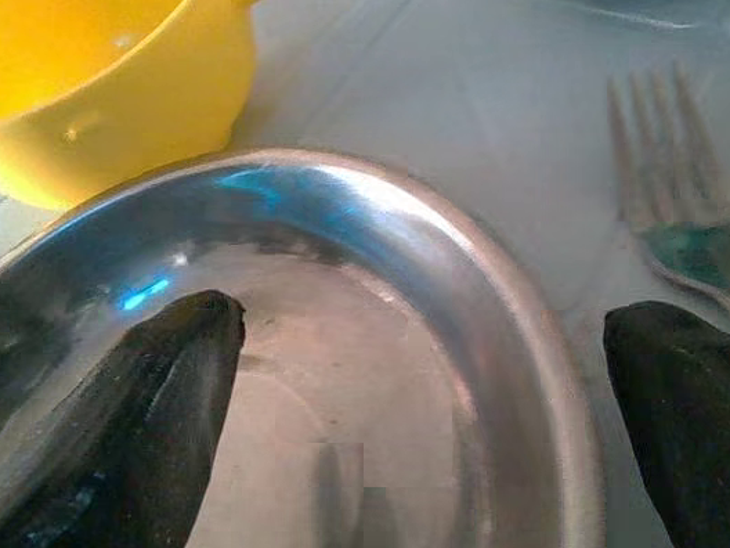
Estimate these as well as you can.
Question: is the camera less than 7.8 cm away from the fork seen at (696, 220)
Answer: no

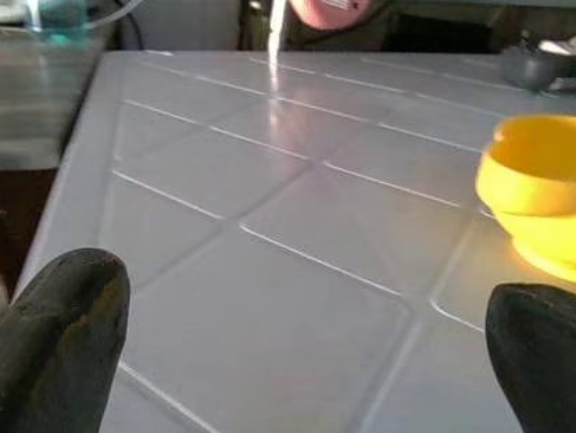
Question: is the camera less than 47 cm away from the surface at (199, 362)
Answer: yes

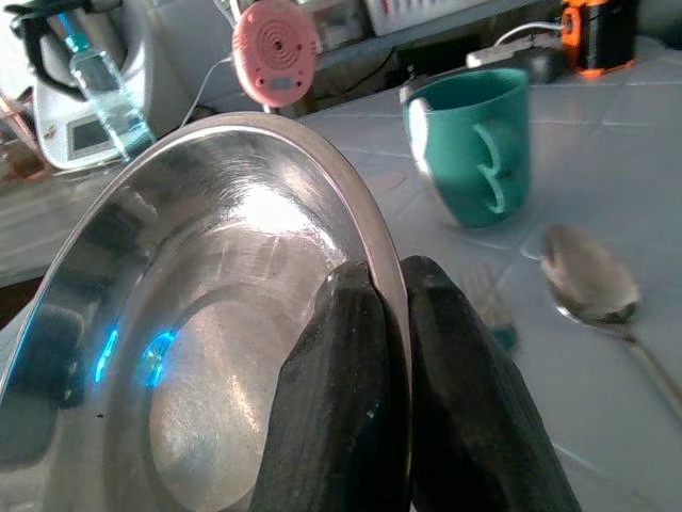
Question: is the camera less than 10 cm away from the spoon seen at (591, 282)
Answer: no

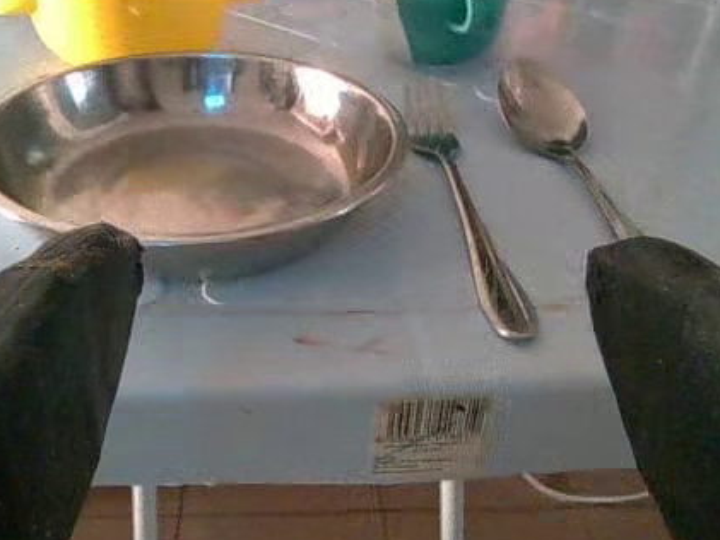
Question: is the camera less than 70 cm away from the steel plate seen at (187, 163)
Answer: yes

